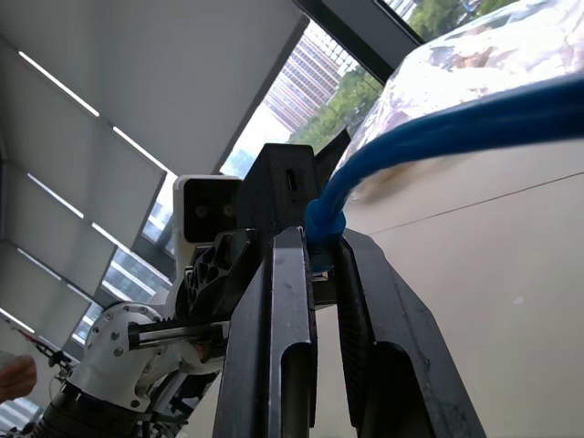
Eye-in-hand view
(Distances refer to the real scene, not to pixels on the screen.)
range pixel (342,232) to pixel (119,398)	0.204 m
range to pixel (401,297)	0.068 m
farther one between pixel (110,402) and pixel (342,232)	pixel (110,402)
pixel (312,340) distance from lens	0.060 m
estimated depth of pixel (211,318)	0.162 m
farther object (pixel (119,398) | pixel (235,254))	pixel (119,398)
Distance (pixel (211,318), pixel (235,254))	0.043 m
